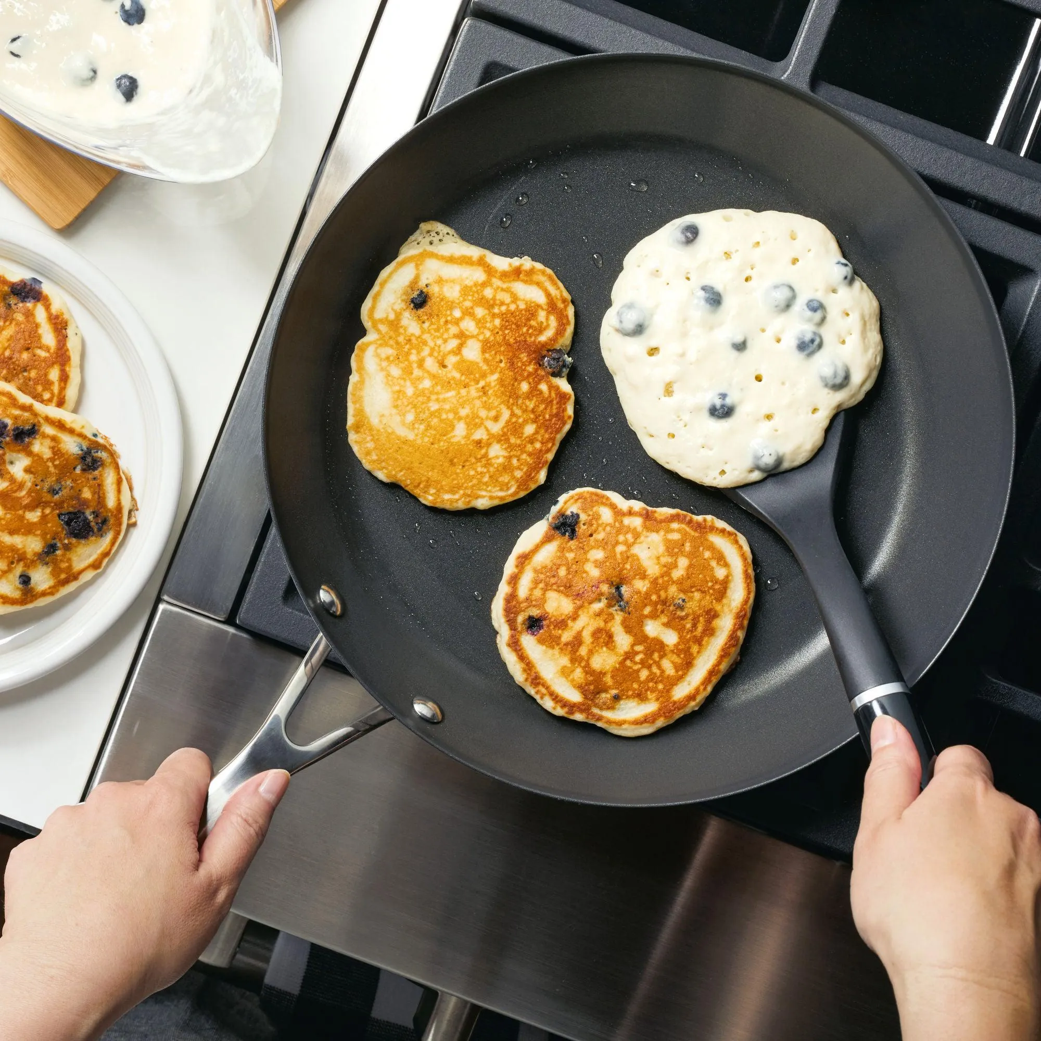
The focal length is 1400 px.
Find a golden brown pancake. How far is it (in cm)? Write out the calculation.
Position in the image: (461, 372)
Edge pixels: (455, 508), (467, 243)
Span in the image = √((467 - 455)² + (508 - 243)²) = 265 px
True span ≈ 11.2 cm
Distance = focal length · true span / span in the image = 1400 · 11.2 / 265 = 59.2 cm
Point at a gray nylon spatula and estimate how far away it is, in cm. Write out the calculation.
Position in the image: (836, 587)
Edge pixels: (789, 471), (923, 784)
Span in the image = √((923 - 789)² + (784 - 471)²) = 340 px
True span ≈ 13.6 cm
Distance = focal length · true span / span in the image = 1400 · 13.6 / 340 = 56.0 cm
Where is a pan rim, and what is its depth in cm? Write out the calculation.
Position in the image: (867, 140)
Edge pixels: (586, 801), (747, 73)
Span in the image = √((747 - 586)² + (801 - 73)²) = 746 px
True span ≈ 29.2 cm
Distance = focal length · true span / span in the image = 1400 · 29.2 / 746 = 54.8 cm
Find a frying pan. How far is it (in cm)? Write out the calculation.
Position in the image: (582, 224)
Edge pixels: (226, 786), (881, 149)
Span in the image = √((881 - 226)² + (786 - 149)²) = 914 px
True span ≈ 38.5 cm
Distance = focal length · true span / span in the image = 1400 · 38.5 / 914 = 59.0 cm
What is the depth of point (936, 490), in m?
0.583
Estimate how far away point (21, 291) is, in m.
0.598
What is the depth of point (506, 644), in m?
0.592
